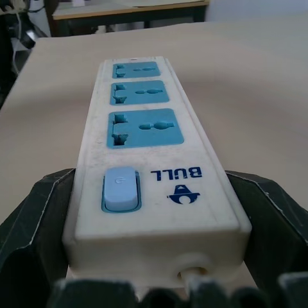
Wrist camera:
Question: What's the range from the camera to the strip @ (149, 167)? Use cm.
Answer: 9.4cm

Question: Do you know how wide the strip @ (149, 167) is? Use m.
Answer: 0.058m

